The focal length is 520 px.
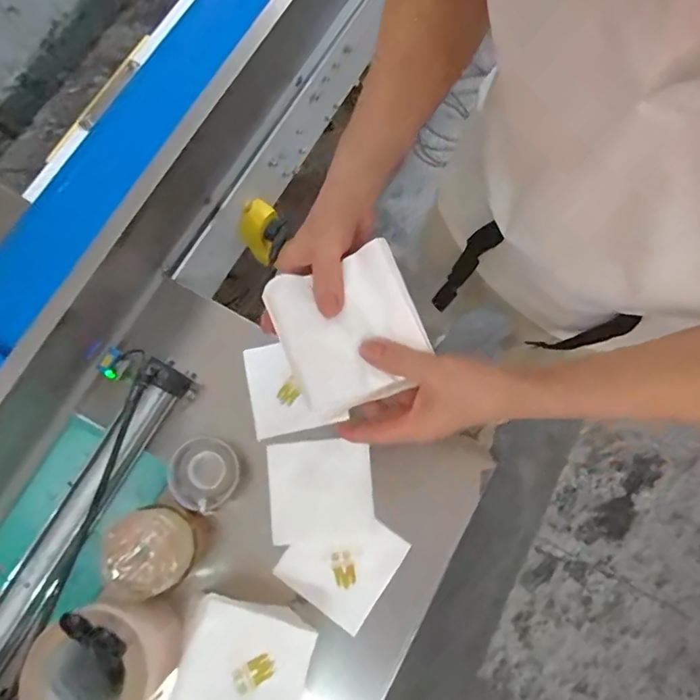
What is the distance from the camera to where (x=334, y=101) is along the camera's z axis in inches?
34.72

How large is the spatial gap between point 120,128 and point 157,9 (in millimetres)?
1394

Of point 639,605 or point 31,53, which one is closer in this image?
point 639,605

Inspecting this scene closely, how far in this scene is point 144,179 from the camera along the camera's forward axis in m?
0.550

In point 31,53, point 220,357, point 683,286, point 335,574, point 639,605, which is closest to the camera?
point 683,286

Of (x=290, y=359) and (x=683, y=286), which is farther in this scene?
(x=290, y=359)

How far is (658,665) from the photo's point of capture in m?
1.246

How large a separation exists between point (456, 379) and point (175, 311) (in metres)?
0.433

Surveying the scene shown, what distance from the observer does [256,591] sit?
2.098 feet

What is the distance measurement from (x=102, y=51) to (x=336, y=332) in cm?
178.9

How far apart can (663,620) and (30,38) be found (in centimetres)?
228.6

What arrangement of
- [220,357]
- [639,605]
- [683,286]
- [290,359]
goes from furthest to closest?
[639,605]
[220,357]
[290,359]
[683,286]

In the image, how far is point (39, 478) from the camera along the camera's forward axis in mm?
618

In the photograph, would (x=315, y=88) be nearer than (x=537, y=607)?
Yes

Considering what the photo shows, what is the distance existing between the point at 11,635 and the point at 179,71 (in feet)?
2.651

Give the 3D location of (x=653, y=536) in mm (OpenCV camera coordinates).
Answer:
(756, 464, 1289)

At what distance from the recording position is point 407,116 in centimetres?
45.1

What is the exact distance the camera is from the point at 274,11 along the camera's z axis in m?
0.606

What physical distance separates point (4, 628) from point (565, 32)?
28.53 inches

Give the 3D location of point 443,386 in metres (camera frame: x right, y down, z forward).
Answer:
(0.075, 0.029, 0.413)

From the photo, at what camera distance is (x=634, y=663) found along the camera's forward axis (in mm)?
1254

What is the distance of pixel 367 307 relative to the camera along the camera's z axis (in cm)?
43.4

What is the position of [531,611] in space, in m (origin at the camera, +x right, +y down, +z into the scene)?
(0.444, 0.639, 1.266)
